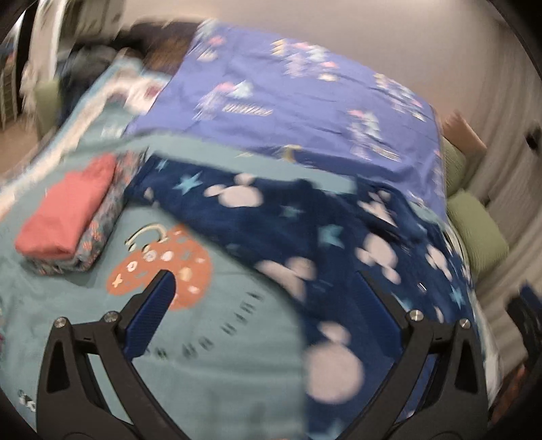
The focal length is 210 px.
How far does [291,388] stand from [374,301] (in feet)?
0.429

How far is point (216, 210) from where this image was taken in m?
0.276

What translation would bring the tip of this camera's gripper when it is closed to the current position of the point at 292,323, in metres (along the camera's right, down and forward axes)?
(0.030, 0.073, 0.056)

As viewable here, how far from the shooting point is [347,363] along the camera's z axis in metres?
0.143

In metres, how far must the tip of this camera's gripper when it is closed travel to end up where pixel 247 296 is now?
0.090

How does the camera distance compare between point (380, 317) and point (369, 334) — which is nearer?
point (380, 317)

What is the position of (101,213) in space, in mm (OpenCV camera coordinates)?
(-266, -3, 270)

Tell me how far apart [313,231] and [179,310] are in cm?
18.1

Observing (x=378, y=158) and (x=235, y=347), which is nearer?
(x=235, y=347)

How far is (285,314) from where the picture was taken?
0.633 ft

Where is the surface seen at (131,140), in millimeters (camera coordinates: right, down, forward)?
(-369, -211, 480)

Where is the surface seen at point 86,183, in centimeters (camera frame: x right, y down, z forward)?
(-35.9, -6.4, 31.1)

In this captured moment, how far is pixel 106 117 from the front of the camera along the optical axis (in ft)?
1.748

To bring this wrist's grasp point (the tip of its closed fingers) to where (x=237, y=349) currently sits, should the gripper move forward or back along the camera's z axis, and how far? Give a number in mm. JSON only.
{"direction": "forward", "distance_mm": 32}

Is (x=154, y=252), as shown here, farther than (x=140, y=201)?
No

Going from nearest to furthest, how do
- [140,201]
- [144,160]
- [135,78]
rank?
[140,201] < [144,160] < [135,78]

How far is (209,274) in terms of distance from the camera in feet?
0.720

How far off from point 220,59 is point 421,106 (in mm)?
1163

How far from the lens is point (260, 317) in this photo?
0.188 m

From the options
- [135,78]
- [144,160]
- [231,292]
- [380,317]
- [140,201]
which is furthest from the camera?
[135,78]

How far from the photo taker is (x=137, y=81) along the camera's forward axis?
65.2 centimetres

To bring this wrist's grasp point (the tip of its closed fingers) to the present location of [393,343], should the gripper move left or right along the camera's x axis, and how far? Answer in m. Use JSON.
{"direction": "right", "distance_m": 0.052}

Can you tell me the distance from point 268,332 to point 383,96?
1.166m

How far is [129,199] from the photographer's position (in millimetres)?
335

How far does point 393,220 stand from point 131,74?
1083 mm

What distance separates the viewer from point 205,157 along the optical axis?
16.29 inches

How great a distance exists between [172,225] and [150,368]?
19.8cm
